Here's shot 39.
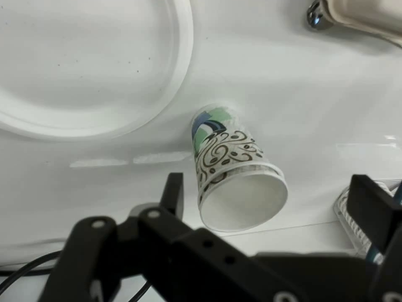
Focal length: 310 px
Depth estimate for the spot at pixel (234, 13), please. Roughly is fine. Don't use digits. Two hundred eighty-six millimetres.
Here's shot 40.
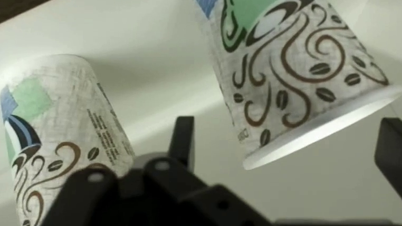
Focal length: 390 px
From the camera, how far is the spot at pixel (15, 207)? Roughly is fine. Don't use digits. Five hundred four millimetres.
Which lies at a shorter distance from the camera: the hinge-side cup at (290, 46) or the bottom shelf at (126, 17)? The hinge-side cup.
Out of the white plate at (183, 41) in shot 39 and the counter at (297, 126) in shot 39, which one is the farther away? The counter.
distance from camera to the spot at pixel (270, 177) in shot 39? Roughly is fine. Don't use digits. Two hundred sixty millimetres.
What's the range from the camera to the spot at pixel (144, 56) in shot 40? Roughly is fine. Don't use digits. Two hundred ninety-three millimetres.
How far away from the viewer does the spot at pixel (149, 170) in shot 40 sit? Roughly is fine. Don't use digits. One hundred eighteen millimetres.
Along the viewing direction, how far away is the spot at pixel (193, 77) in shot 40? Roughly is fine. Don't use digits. Three hundred eighty-three millimetres.
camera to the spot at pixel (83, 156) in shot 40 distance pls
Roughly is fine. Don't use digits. Two hundred eighteen millimetres.
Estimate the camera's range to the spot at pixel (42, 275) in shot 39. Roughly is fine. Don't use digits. Four hundred seventy-six millimetres.
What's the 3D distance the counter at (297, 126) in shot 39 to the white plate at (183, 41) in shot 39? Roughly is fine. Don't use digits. Two hundred four millimetres.
